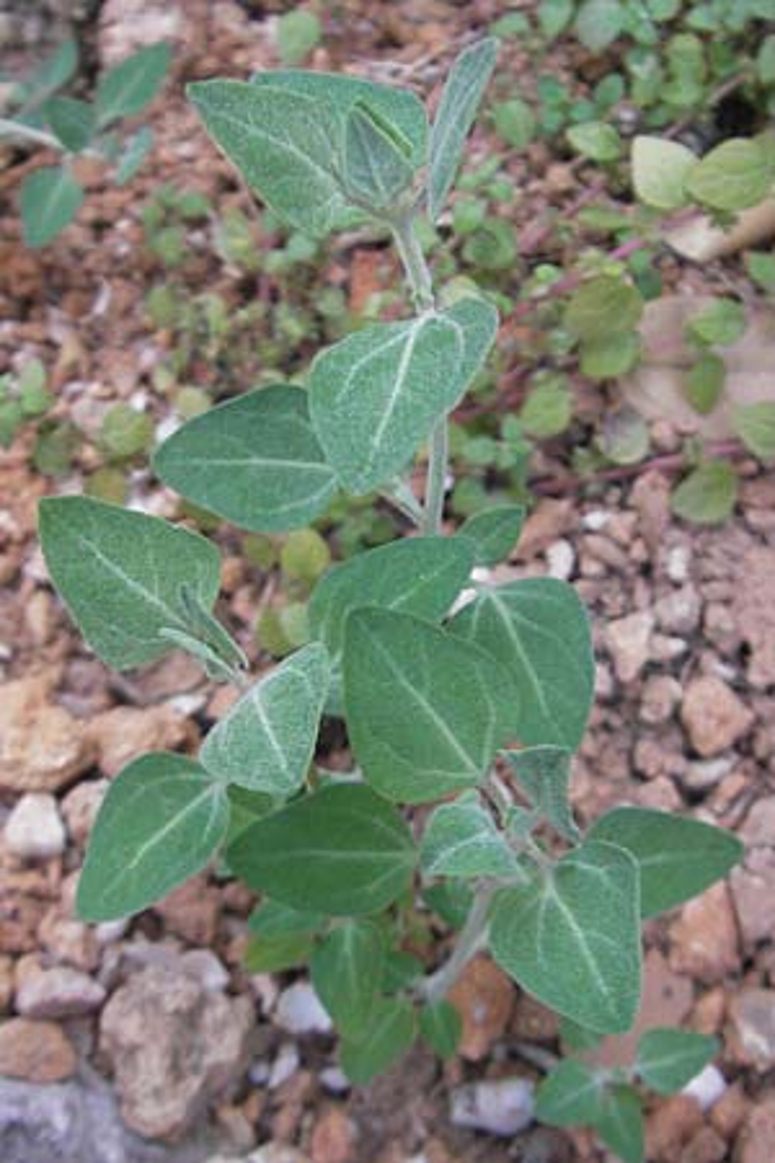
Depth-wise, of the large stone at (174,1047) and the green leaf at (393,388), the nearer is the green leaf.
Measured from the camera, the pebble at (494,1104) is forty-six centimetres away.
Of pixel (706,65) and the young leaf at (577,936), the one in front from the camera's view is the young leaf at (577,936).
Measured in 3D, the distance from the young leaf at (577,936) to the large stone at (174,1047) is eleven centimetres.
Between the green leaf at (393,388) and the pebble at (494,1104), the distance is sixteen centimetres.
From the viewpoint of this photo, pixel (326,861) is forty-one centimetres away.
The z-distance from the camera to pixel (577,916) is thirty-eight centimetres.
